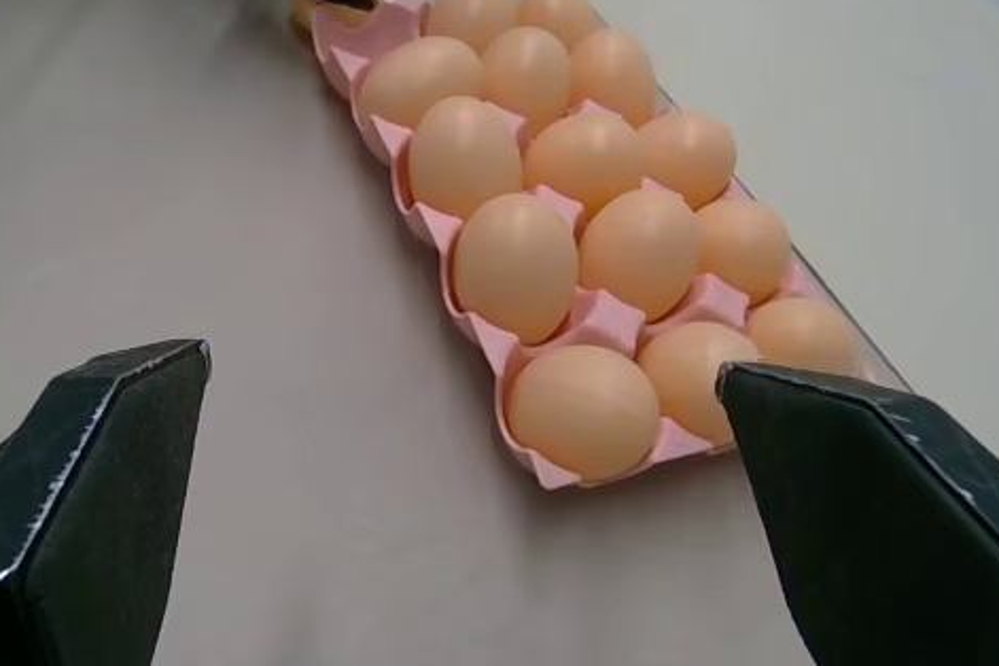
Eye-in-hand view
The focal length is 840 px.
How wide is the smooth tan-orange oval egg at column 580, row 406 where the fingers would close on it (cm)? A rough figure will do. 4cm
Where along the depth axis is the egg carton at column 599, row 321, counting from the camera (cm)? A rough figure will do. 26cm
